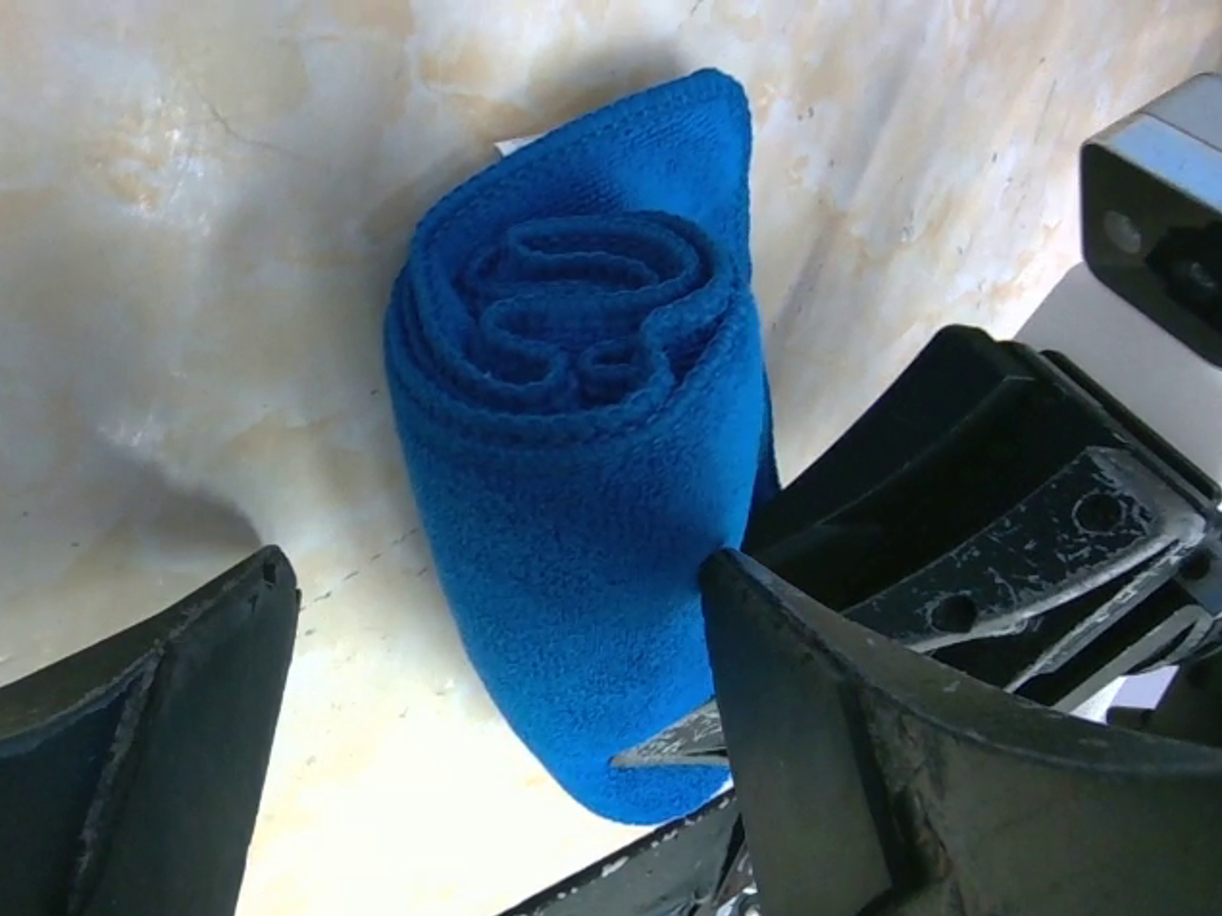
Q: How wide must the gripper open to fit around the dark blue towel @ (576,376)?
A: Around 6.7 cm across.
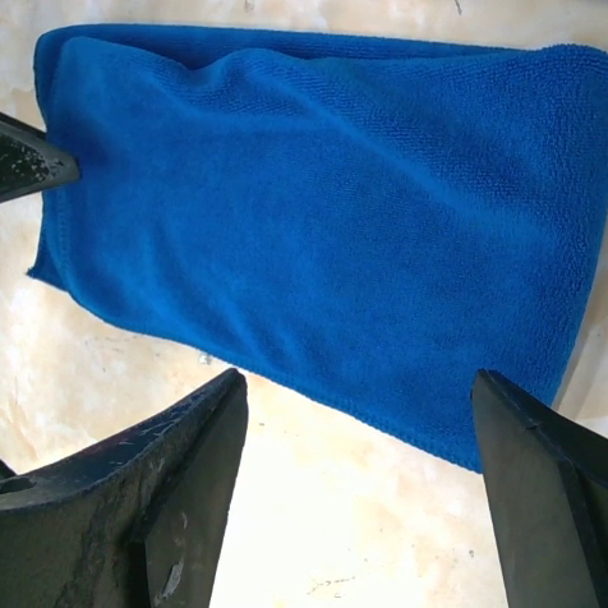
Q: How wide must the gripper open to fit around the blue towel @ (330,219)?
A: Around 15.8 cm across.
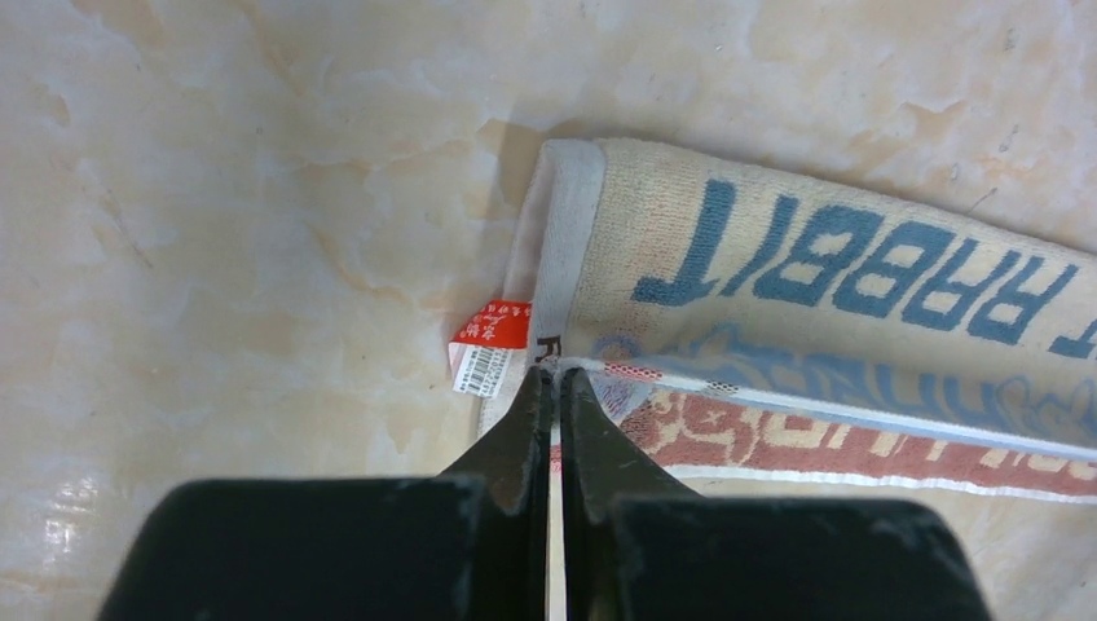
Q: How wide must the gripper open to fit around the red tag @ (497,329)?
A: Around 1.9 cm across.
